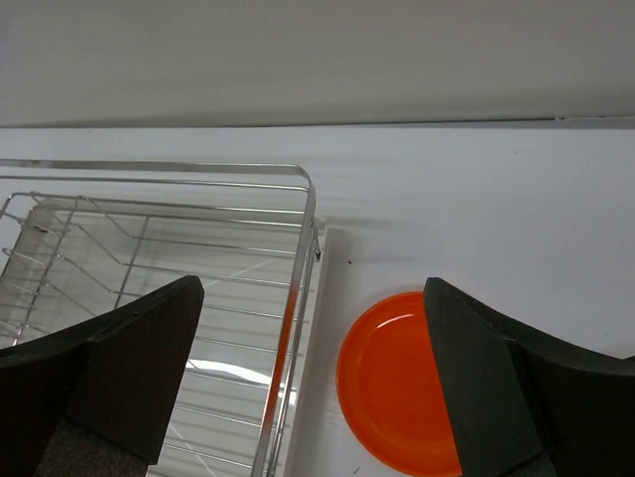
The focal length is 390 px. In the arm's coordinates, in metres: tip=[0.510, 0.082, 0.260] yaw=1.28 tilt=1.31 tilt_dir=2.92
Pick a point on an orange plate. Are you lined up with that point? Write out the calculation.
Orange plate: at (389, 385)
Going straight down, the gripper lands at: (380, 360)
Error right in the image ≈ 0.006 m
Error up in the image ≈ -0.021 m
Image right, in the arm's axes = (cos(yaw), sin(yaw)) = (cos(1.28), sin(1.28)) = (0.287, 0.958)
Image up, in the arm's axes = (-sin(yaw), cos(yaw)) = (-0.958, 0.287)
Move = error right × image right + error up × image up = 0.006 × (0.287, 0.958) + (-0.021) × (-0.958, 0.287) = (0.022, 0.000) m
Goal = tip + move = (0.510, 0.082) + (0.022, 0.000) = (0.532, 0.082) m
Distance to move = √(0.022² + 0.000²) = 0.022 m
Lined up (within 0.02 m)? 0.022 ≥ 0.02, so no
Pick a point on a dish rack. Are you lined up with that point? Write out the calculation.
Dish rack: at (97, 233)
Going straight down, the gripper lands at: (380, 360)
Error right in the image ≈ -0.328 m
Error up in the image ≈ 0.148 m
Image right, in the arm's axes = (cos(yaw), sin(yaw)) = (cos(1.28), sin(1.28)) = (0.287, 0.958)
Image up, in the arm's axes = (-sin(yaw), cos(yaw)) = (-0.958, 0.287)
Move = error right × image right + error up × image up = -0.328 × (0.287, 0.958) + 0.148 × (-0.958, 0.287) = (-0.236, -0.272) m
Goal = tip + move = (0.510, 0.082) + (-0.236, -0.272) = (0.274, -0.190) m
Distance to move = √((-0.236)² + (-0.272)²) = 0.360 m
Lined up (within 0.02 m)? 0.360 ≥ 0.02, so no
